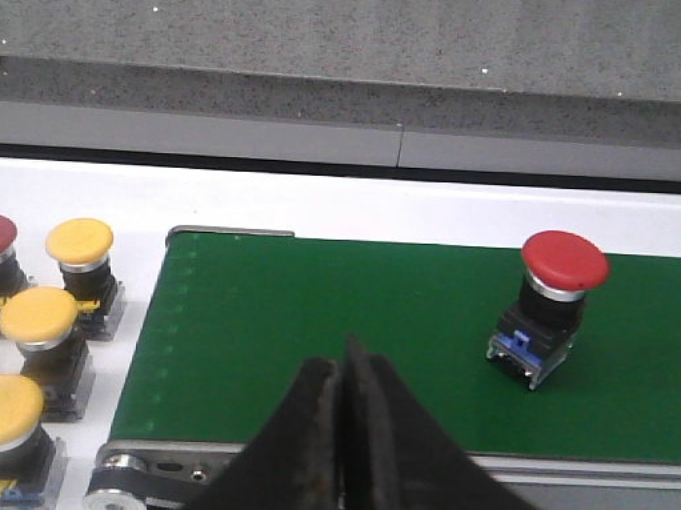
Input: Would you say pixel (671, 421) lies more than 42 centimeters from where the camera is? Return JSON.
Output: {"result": false}
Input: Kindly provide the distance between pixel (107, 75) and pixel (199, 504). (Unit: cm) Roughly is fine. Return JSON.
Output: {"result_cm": 51}
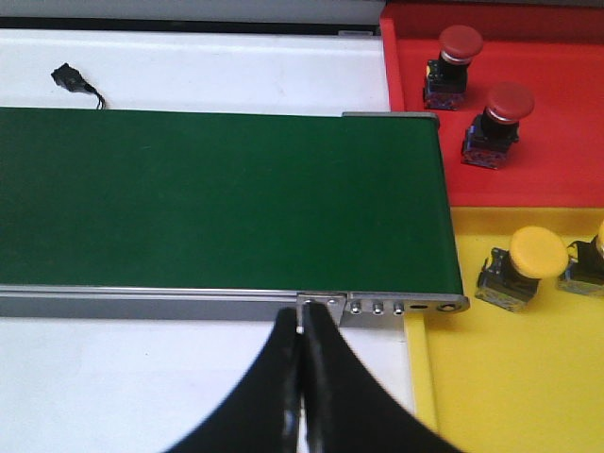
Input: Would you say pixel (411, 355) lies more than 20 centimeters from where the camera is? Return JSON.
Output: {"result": true}
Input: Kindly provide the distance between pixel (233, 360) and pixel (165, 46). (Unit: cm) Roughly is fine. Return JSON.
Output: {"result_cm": 34}
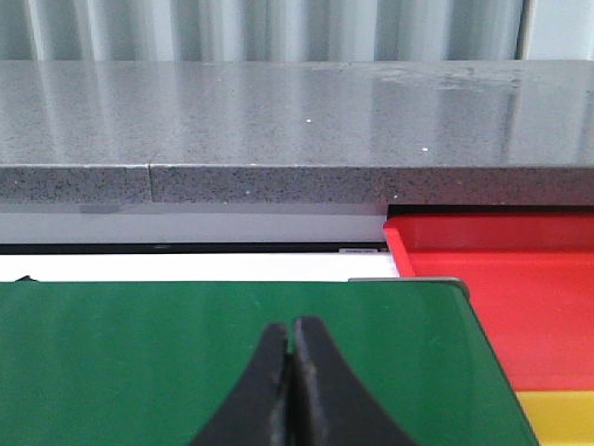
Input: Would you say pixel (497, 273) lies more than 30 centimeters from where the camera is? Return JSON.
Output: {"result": true}
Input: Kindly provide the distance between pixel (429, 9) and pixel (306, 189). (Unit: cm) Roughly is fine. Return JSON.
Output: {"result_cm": 61}
